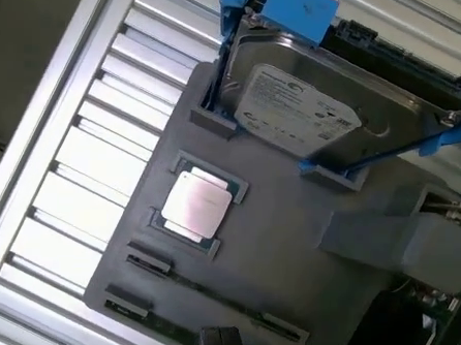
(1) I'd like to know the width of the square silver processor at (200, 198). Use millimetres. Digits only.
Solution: 43
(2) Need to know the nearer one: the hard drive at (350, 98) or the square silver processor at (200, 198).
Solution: hard drive
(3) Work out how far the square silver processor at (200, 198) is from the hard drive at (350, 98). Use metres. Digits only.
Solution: 0.137
